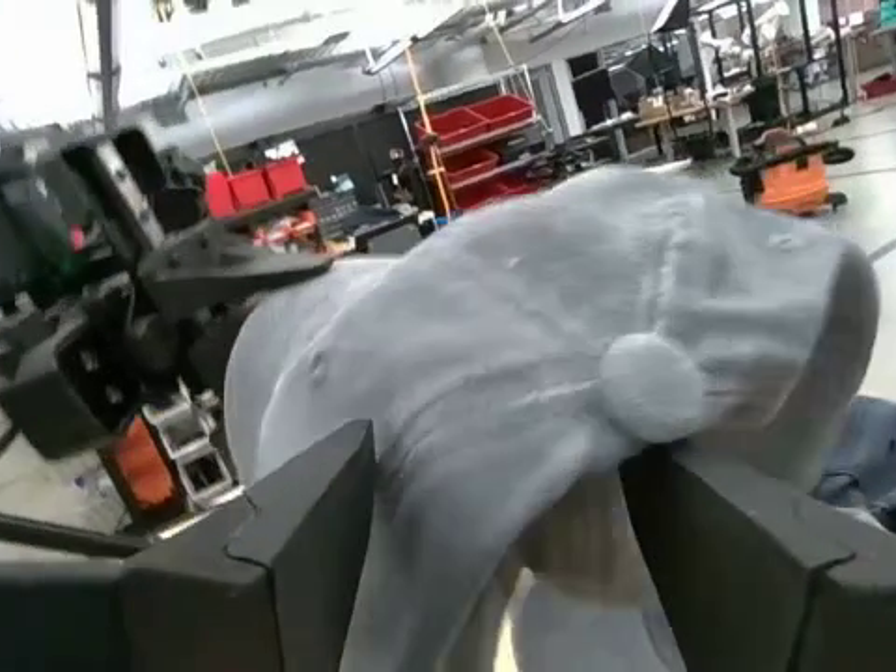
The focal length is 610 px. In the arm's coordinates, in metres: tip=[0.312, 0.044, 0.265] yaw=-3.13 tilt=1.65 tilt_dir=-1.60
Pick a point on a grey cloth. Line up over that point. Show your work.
Grey cloth: at (622, 316)
Going straight down, the gripper lands at: (494, 442)
Offset right in the picture: about 0.028 m
Offset up in the picture: about 0.001 m
Picture right, in the arm's axes = (cos(yaw), sin(yaw)) = (cos(-3.13), sin(-3.13)) = (-1.000, -0.012)
Picture up, in the arm's axes = (-sin(yaw), cos(yaw)) = (0.012, -1.000)
Move = offset right * picture right + offset up * picture up = 0.028 * (-1.000, -0.012) + 0.001 * (0.012, -1.000) = (-0.028, -0.001) m
Goal = tip + move = (0.312, 0.044) + (-0.028, -0.001) = (0.284, 0.043) m
Length of the move = sqrt((-0.028)^2 + (-0.001)^2) = 0.028 m
Lined up before the move (within 0.02 m)? 0.028 >= 0.02, so no
